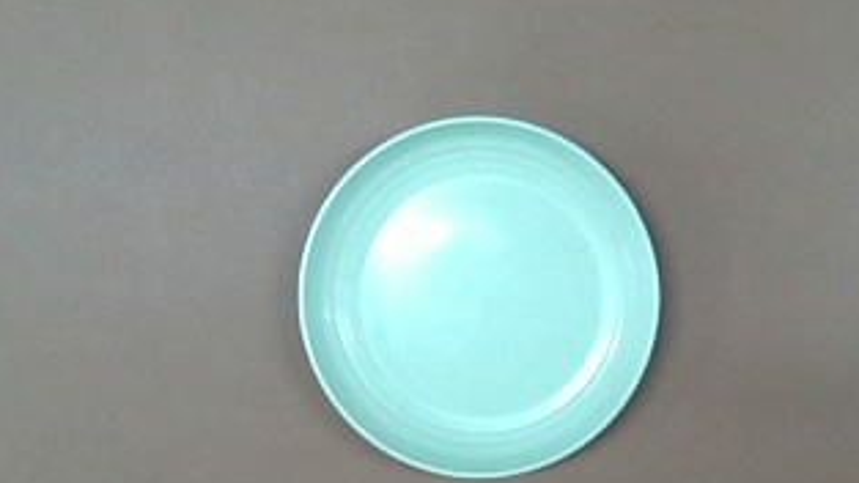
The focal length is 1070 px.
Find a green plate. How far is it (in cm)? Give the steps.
Position in the image: (478, 295)
Edge pixels: (351, 170), (607, 426)
Size in pixels = √((607 - 351)² + (426 - 170)²) = 362 px
Actual size ≈ 20.1 cm
Distance = focal length · actual size / size in pixels = 1070 · 20.1 / 362 = 59.4 cm
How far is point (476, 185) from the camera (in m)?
0.600
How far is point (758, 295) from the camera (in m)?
0.613
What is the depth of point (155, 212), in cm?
60.9
